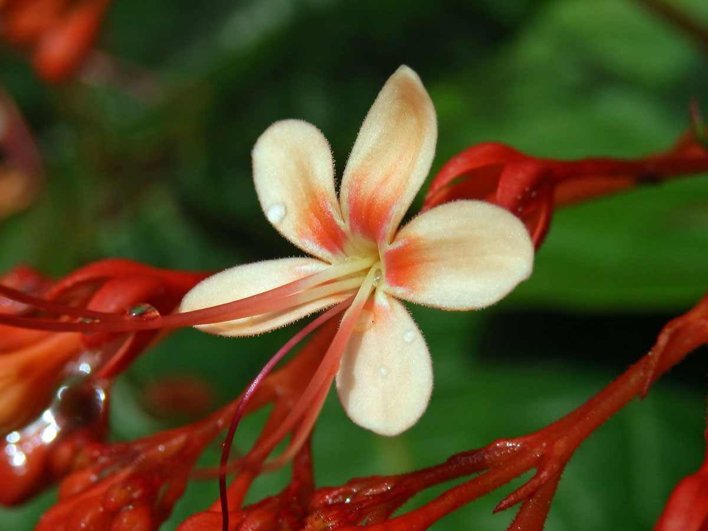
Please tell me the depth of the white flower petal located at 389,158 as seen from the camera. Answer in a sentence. The white flower petal located at 389,158 is at a depth of 7cm.
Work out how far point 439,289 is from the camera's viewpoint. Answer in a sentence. In this image, the depth of point 439,289 is roughly 7cm.
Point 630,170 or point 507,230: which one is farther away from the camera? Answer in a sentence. Comparing point 630,170 with point 507,230, the object at greater depth is point 630,170.
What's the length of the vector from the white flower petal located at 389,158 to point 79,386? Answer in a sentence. Point 79,386 lies at a distance from the white flower petal located at 389,158 of about 3cm.
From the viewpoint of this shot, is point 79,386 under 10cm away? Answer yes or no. Yes.
